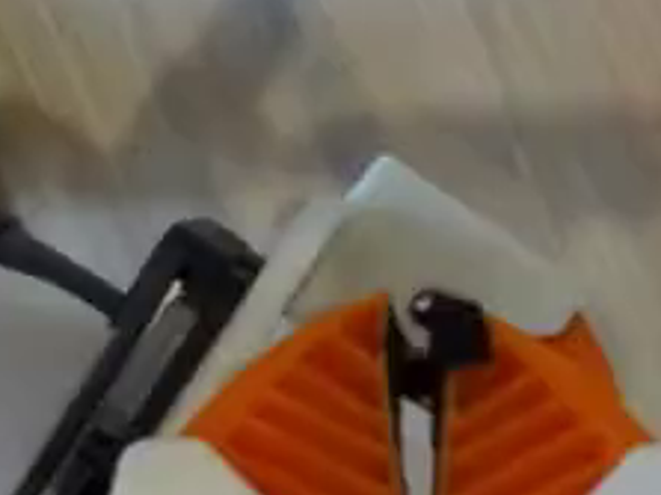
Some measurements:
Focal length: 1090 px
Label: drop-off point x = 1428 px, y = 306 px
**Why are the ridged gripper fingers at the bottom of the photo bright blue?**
The ridged gripper fingers are orange, not blue.

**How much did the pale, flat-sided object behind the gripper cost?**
Can't tell from the photo.

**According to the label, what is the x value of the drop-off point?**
The label gives the drop-off point's x value as 1428 px.

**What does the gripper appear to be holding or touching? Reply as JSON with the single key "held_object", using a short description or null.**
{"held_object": "small black object"}

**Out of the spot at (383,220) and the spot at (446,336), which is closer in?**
The spot at (446,336).

